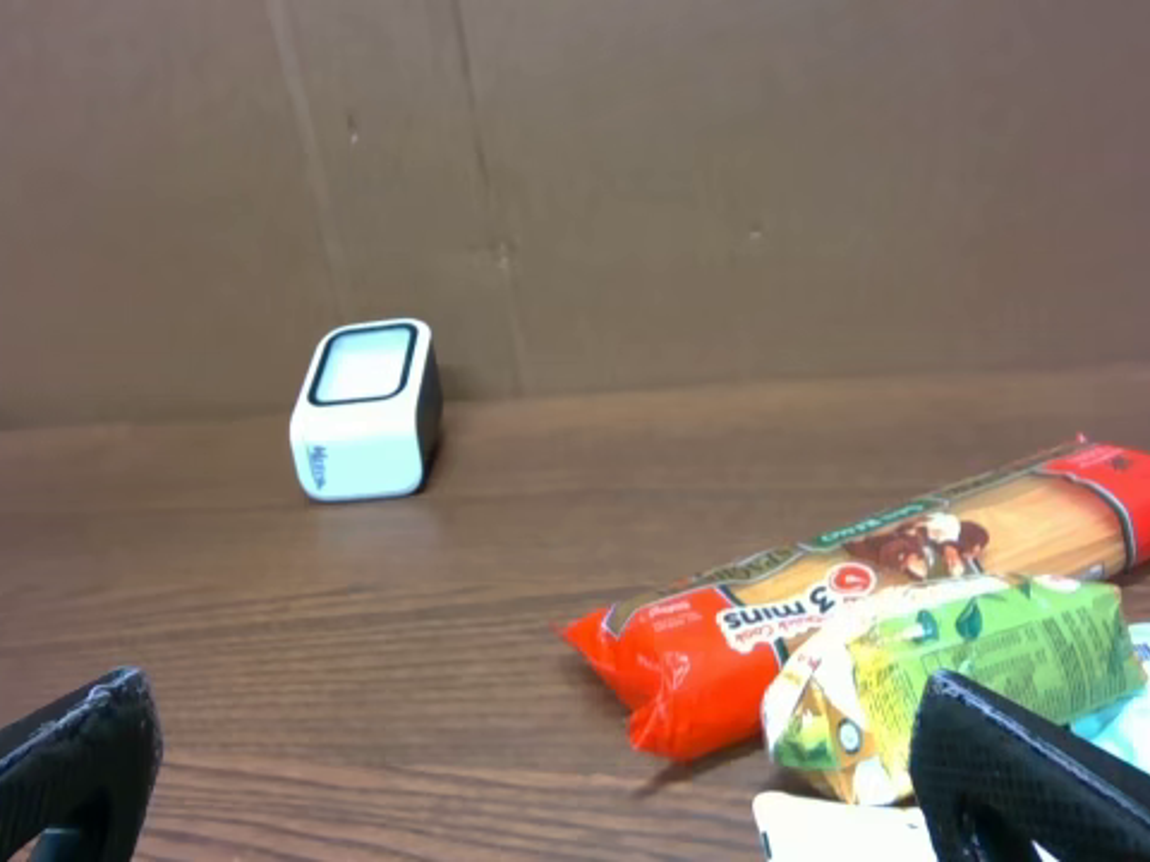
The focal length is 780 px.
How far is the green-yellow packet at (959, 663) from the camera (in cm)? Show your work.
Actual size ≈ 14.2 cm
Edges: (769, 752), (1117, 590)
Size in pixels = √((1117 - 769)² + (752 - 590)²) = 384 px
Depth = focal length × actual size / size in pixels = 780 × 14.2 / 384 = 28.8 cm
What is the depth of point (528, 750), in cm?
32.5
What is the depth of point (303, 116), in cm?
60.4
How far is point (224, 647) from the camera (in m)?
0.42
